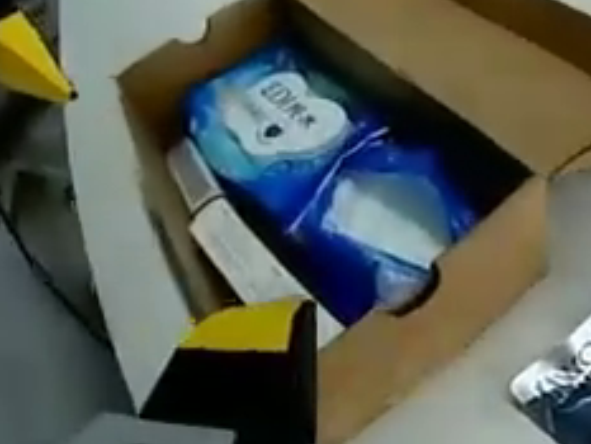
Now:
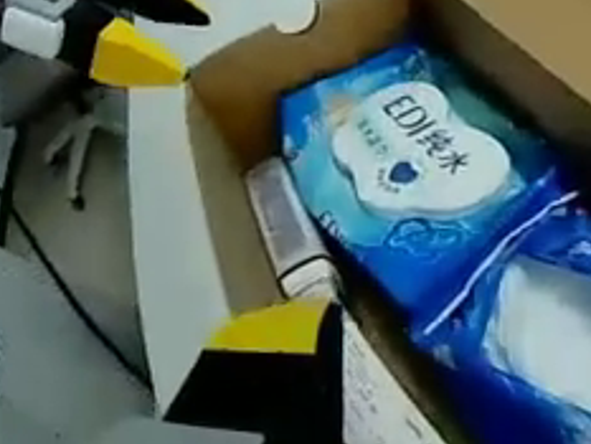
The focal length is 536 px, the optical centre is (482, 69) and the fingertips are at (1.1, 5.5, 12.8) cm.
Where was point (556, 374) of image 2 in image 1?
[368, 234]
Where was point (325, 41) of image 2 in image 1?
[216, 48]
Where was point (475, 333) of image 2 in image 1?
[317, 219]
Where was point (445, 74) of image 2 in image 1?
[303, 65]
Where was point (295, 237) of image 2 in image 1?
[201, 186]
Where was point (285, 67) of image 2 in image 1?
[188, 69]
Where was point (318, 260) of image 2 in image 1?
[218, 198]
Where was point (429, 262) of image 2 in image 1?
[291, 185]
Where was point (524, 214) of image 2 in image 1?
[350, 144]
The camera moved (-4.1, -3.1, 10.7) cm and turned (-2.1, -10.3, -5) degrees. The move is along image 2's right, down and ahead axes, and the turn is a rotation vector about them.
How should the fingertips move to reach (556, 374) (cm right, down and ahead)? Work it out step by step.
Match in image 1: (368, 234)
Lens distortion: too large to triangulate
Estimated depth ≈ 15.7 cm
Right of the camera ≈ 2.5 cm
Down from the camera ≈ 10.2 cm
Offset = (right, down, depth) − fingertips = (2.5, 10.2, 15.7) − (1.1, 5.5, 12.8) = (1.4, 4.7, 2.9) cm
Would closing now pinch that exact spot? no
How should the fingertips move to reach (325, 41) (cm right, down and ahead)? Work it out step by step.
Match in image 1: (216, 48)
Lens distortion: too large to triangulate
Estimated depth ≈ 31.0 cm
Right of the camera ≈ -9.3 cm
Down from the camera ≈ -1.7 cm
Offset = (right, down, depth) − fingertips = (-9.3, -1.7, 31.0) − (1.1, 5.5, 12.8) = (-10.4, -7.2, 18.2) cm
Would closing now pinch that exact spot? no
